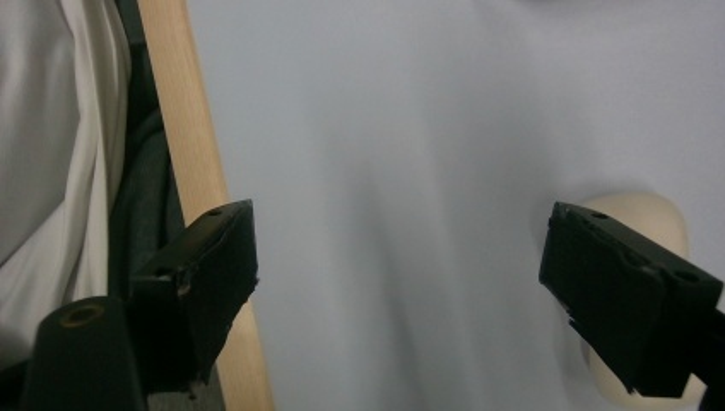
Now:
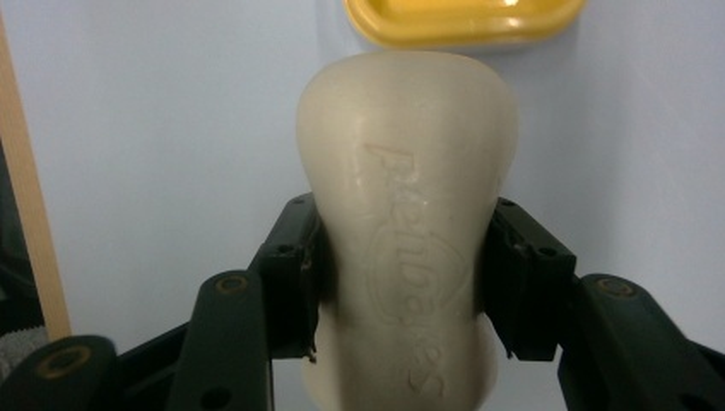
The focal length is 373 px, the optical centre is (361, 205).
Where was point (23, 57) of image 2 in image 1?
[209, 60]
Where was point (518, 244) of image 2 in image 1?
on the gripper
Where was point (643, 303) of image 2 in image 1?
on the gripper
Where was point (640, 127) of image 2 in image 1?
out of view
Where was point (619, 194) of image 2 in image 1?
out of view
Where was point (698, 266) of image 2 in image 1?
out of view
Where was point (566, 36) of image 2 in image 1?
out of view
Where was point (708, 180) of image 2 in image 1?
out of view
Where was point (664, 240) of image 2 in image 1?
out of view
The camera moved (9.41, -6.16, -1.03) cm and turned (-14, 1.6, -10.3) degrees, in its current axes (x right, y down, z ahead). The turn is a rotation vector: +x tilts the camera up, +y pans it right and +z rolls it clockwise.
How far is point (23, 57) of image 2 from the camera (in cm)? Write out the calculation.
Match in image 1: (209, 60)
Lens distortion: small
With the camera's turn undone = (209, 60) rotated by (14, -1.6, 10.3) degrees = (215, -93)
Parallax in x = 215 − 23 = 192 px
Pixels from centre = 215 − 361 = -146 px
Depth = (focal length × move right − pixels from centre × move ahead) ÷ parallax = (373 × 9.41 − (-146) × (-1.03)) ÷ 192 = (3509.93 − 150.38) ÷ 192 = 3359.55 ÷ 192 = 17.5 cm
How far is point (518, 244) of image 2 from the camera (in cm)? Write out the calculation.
Match in image 1: it moves with the camera, so can't triangulate
Depth ≈ 7.7 cm
